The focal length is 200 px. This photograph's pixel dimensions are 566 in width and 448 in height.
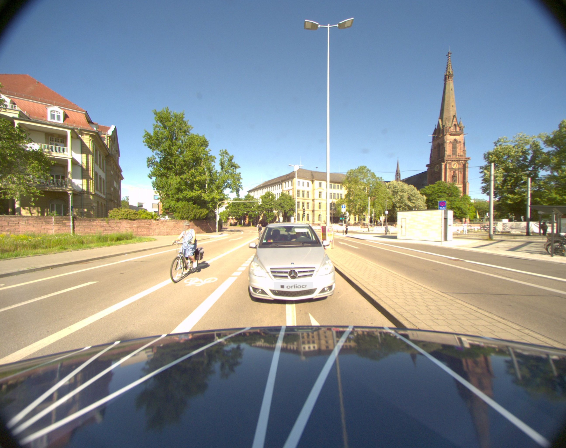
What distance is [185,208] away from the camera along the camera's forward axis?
30.3 meters

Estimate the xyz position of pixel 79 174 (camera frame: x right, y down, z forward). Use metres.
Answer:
(-30.15, -7.52, 29.24)

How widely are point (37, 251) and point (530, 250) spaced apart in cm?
2942

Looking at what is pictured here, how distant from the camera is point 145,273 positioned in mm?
7293

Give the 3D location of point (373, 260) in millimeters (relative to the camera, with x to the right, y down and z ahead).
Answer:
(4038, 1535, 9013)

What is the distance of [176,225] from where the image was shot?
95.1ft

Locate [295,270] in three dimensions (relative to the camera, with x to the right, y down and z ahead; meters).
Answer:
(0.21, 0.82, 3.68)

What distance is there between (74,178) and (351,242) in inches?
1542

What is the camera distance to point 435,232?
17.4m

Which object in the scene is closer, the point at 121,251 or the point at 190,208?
the point at 121,251

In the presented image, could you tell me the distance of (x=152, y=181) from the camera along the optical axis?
34072 mm

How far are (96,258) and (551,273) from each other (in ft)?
62.9

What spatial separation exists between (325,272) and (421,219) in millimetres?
18725

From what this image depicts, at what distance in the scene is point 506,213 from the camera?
137ft

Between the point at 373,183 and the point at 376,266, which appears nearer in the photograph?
the point at 376,266

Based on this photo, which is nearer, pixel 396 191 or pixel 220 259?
pixel 220 259

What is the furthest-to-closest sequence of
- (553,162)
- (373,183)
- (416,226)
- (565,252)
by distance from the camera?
(373,183) → (553,162) → (416,226) → (565,252)

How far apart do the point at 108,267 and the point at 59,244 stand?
24.5ft

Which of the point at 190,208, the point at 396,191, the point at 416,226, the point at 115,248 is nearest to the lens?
the point at 115,248

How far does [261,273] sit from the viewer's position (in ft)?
12.2

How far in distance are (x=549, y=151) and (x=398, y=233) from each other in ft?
165

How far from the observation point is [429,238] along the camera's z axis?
17.8 meters

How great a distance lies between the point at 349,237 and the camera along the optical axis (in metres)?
24.4
